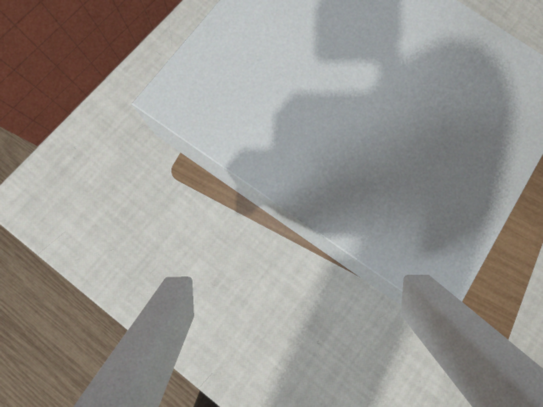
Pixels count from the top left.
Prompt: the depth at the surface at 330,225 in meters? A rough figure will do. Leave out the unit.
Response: 0.19

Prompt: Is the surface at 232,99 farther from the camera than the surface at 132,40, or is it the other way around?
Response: surface at 132,40

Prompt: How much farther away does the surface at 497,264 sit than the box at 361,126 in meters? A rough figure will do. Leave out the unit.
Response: 0.04

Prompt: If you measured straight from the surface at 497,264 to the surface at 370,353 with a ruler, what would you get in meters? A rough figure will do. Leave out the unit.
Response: 0.12

